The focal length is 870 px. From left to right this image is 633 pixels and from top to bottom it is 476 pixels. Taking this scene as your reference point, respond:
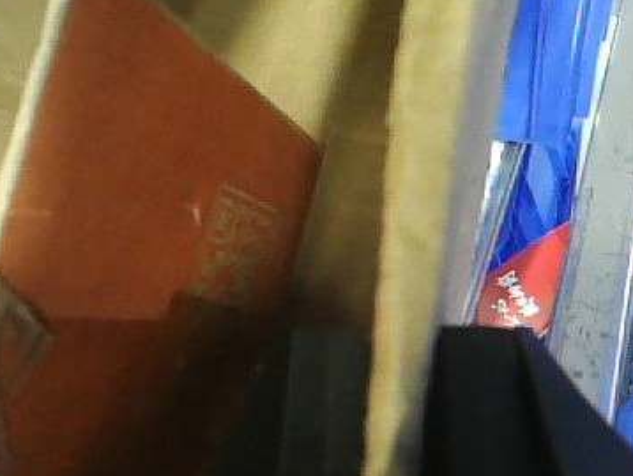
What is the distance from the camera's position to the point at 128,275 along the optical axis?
0.162m

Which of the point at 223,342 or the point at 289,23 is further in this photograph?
the point at 289,23

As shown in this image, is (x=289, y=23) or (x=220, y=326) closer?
(x=220, y=326)

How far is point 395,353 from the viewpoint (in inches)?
3.34

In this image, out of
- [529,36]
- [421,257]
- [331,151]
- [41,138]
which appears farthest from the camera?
[529,36]

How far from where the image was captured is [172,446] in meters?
0.205

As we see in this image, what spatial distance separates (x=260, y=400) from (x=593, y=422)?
0.035 m

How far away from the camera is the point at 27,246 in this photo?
0.134m

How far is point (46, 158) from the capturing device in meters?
0.133

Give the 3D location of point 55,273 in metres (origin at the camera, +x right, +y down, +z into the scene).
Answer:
(-0.040, 0.005, 0.141)

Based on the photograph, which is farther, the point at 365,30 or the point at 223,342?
the point at 365,30

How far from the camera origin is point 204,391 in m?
0.211

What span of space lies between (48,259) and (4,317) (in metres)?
0.011

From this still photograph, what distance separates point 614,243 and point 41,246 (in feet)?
1.332

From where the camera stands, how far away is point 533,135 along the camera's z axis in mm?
664

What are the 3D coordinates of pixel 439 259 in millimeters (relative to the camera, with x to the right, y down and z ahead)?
(12, 2, 85)

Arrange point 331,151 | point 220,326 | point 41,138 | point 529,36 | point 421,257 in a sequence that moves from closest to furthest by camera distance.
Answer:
1. point 421,257
2. point 41,138
3. point 220,326
4. point 331,151
5. point 529,36

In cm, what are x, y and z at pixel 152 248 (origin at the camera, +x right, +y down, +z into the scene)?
(-3.0, 0.2, 16.6)

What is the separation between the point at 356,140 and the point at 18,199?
0.150 metres

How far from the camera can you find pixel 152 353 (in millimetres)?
179

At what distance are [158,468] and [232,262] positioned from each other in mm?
47

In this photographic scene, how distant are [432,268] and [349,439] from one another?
19 millimetres

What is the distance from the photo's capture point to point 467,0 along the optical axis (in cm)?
8.4
